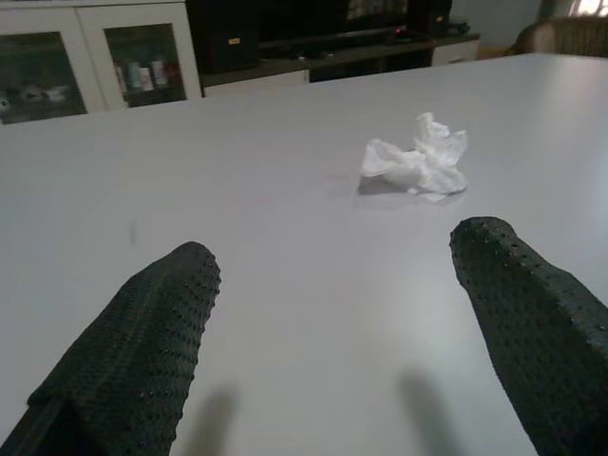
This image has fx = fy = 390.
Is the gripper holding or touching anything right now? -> No, its two dark textured fingers are open with nothing between them.
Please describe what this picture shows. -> Two dark, textured gripper fingers are open over a smooth pale table with a crumpled white tissue on it, and cabinets with glass doors and a dark screen stand in the background.
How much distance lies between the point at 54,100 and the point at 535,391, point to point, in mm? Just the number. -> 1360
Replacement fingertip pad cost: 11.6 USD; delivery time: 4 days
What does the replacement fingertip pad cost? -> 11.6 USD
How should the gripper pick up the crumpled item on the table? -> Close the fingers gently around its raised middle, since it looks thin and could tear.
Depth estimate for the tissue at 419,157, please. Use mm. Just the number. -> 304
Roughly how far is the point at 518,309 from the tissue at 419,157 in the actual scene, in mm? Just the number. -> 246
